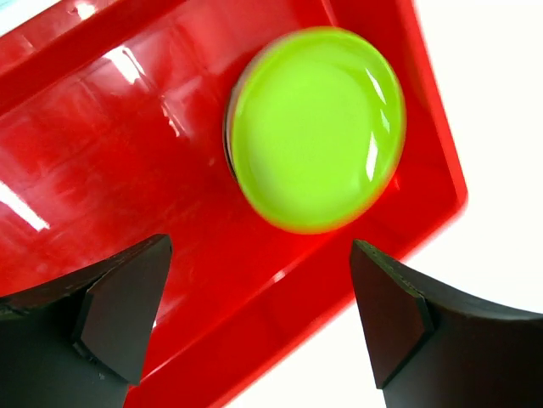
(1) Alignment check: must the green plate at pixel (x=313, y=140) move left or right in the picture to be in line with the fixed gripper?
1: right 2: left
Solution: 2
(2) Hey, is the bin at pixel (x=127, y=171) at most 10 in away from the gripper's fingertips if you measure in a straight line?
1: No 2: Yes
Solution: 2
